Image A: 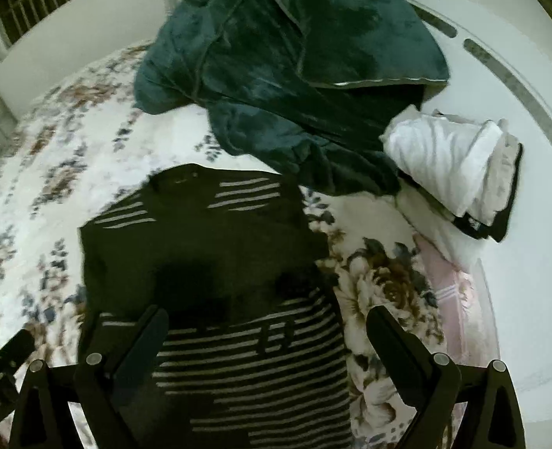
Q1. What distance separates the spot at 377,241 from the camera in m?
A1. 0.441m.

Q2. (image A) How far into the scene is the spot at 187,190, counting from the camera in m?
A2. 0.485m.

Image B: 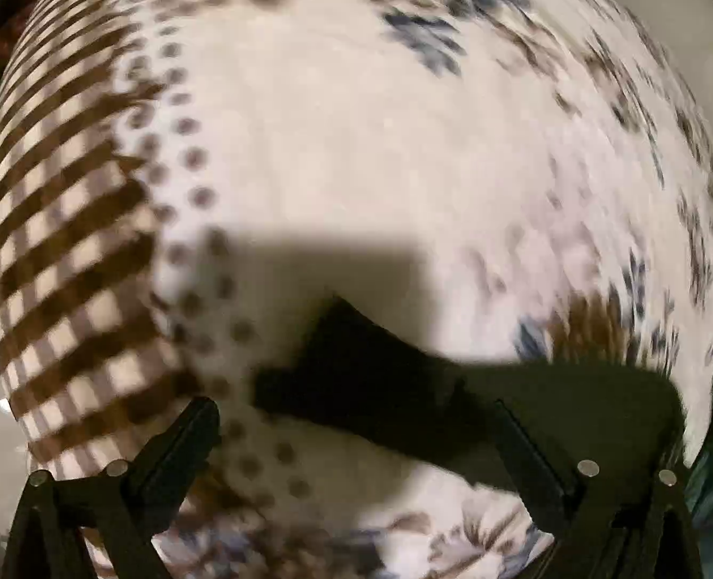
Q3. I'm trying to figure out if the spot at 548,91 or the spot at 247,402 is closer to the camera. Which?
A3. The spot at 247,402.

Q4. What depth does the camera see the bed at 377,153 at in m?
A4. 0.142m.

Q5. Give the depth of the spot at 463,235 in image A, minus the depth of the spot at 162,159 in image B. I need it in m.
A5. 0.277m.

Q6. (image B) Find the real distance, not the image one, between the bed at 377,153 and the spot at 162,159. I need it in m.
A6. 0.097m.

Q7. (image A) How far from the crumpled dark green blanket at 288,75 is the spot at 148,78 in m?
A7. 0.372m.

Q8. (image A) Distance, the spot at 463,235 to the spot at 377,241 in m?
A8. 0.204m.

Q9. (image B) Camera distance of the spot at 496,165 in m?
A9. 0.165m.

